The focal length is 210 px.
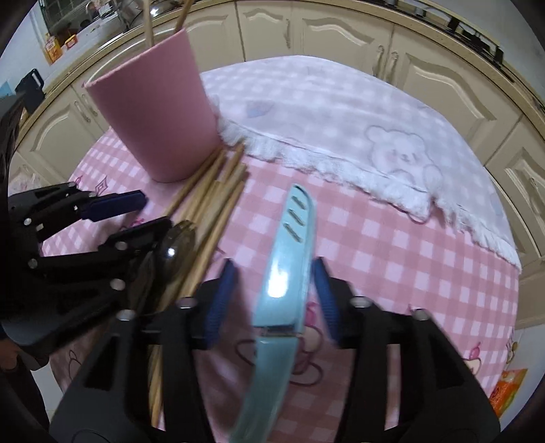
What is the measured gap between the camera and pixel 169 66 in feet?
0.302

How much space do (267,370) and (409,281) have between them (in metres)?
0.104

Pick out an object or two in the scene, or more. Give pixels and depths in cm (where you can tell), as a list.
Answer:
- pink cup (157, 112): 10.8 cm
- orange packet (508, 392)
- light blue sheathed knife (286, 266): 11.6 cm

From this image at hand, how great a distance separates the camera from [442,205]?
0.406ft

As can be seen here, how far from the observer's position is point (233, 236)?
140mm

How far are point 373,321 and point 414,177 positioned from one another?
0.134 m

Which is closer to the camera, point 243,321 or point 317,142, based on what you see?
point 243,321

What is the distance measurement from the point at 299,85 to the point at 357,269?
0.204 meters

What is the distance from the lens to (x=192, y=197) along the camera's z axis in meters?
0.155

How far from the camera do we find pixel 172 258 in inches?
4.62

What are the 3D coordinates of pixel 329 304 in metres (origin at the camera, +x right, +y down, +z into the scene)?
(0.024, 0.041, 0.083)

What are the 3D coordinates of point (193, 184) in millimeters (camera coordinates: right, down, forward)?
(-66, -21, 163)

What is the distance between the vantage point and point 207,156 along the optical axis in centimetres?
16.8

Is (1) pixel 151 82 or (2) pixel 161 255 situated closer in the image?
(1) pixel 151 82

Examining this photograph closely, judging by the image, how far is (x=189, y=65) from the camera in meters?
0.108

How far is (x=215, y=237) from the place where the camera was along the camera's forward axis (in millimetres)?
137

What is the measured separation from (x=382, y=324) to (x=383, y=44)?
67.1cm

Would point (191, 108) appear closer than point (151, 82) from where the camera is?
No
